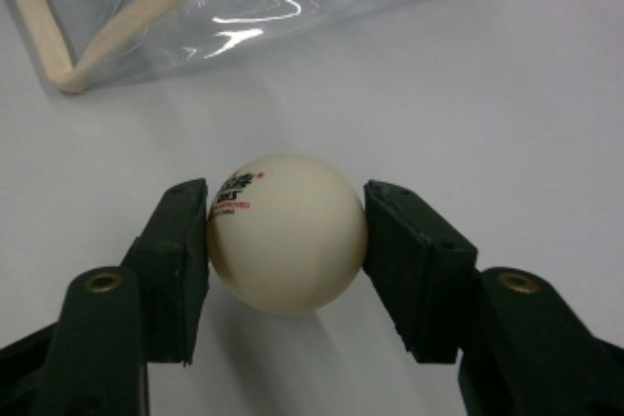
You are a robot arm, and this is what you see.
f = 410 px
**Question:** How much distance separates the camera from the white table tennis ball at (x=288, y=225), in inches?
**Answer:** 3.2 in

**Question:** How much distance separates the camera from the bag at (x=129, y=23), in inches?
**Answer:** 5.3 in

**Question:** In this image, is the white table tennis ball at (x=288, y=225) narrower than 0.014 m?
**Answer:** No

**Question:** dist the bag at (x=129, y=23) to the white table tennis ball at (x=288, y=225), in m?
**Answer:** 0.096 m

